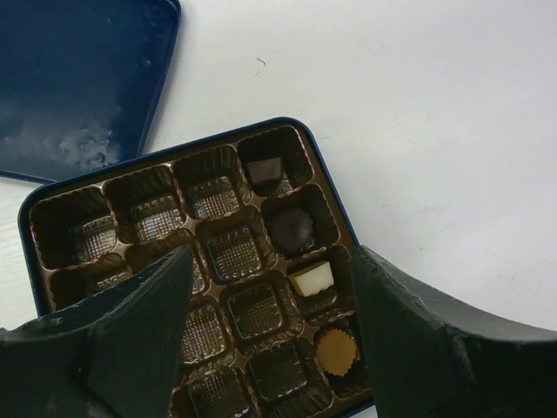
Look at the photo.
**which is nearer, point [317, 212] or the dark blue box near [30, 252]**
The dark blue box near [30, 252], it seems.

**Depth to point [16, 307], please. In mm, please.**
About 248 millimeters.

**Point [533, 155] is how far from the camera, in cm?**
Approximately 33.9 centimeters.

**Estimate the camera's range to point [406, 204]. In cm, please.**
The depth is 30.8 centimeters.

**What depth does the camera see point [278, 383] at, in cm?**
Roughly 25.1 centimeters from the viewpoint.

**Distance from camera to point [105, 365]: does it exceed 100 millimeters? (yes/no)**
no

